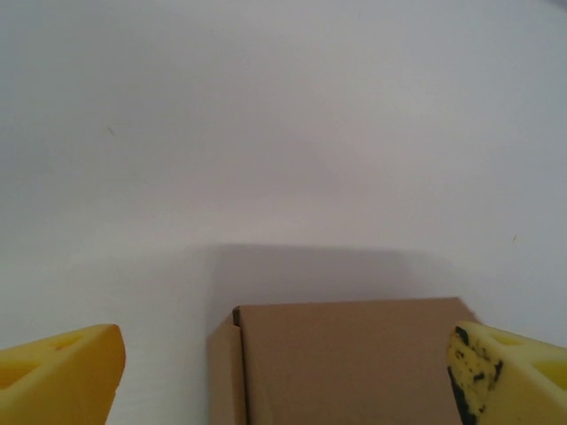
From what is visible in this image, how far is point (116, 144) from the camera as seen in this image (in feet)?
0.548

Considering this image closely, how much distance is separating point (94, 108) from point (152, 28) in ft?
0.179

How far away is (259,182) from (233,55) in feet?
0.249

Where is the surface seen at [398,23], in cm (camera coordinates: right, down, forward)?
(9.0, -14.5, 26.4)

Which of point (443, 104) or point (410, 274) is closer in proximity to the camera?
point (410, 274)

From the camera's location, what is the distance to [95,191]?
0.161 metres

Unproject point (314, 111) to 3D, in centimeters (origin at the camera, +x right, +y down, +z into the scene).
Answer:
(2.1, -6.4, 22.0)

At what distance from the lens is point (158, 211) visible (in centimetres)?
17.2

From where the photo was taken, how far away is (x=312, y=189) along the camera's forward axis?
0.694 feet

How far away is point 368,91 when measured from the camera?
0.242 metres

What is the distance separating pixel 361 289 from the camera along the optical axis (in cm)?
21.8

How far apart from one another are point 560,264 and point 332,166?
0.257m

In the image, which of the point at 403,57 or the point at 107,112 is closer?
the point at 107,112

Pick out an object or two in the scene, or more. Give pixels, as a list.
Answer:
- paper box (350, 362)

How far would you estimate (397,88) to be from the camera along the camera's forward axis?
0.255 m

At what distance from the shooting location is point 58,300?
14.9cm

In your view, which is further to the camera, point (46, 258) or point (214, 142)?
point (214, 142)

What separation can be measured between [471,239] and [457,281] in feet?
0.121
